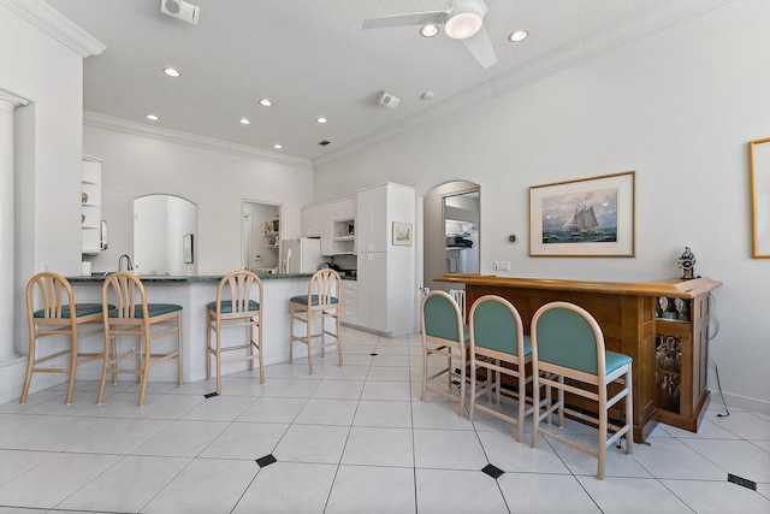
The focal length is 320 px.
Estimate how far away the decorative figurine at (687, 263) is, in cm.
256.4
